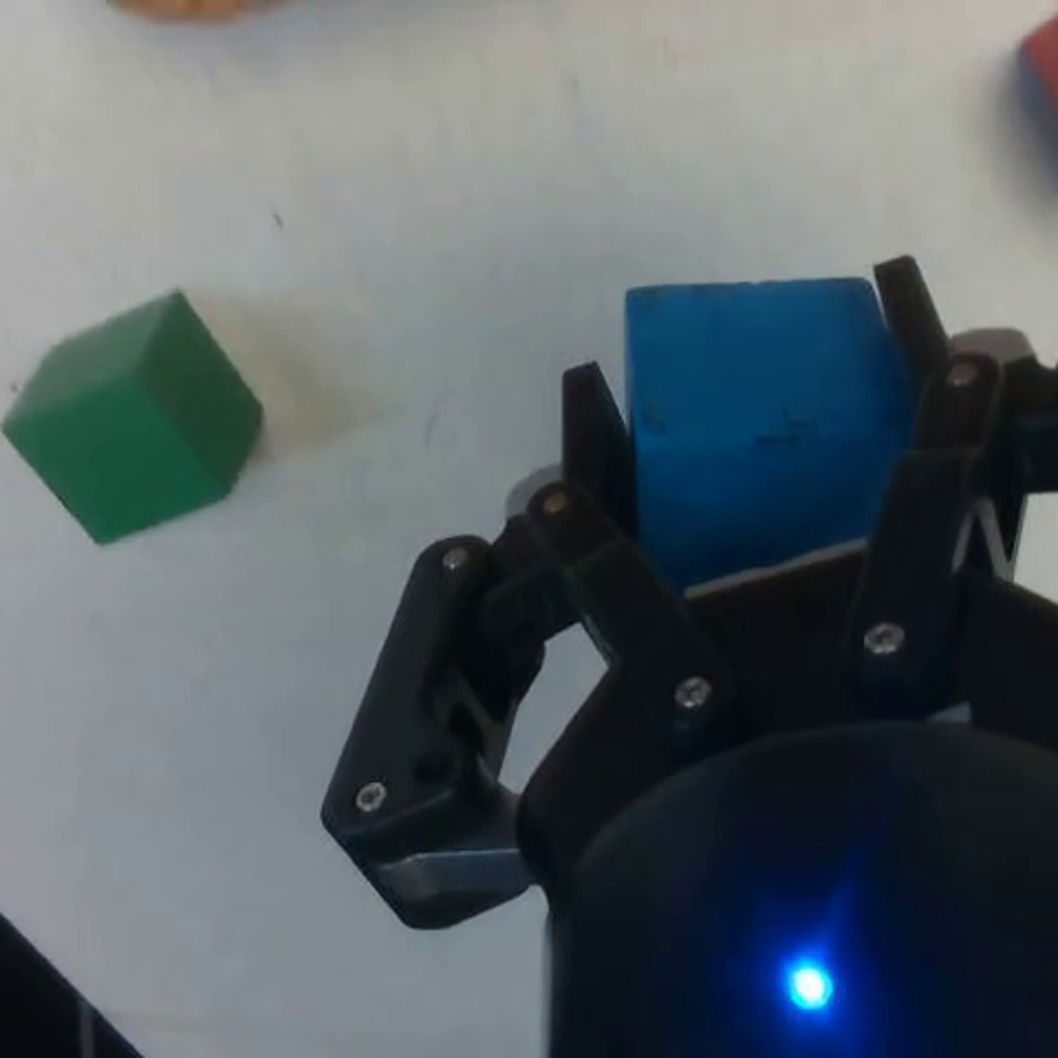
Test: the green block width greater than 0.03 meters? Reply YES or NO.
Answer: YES
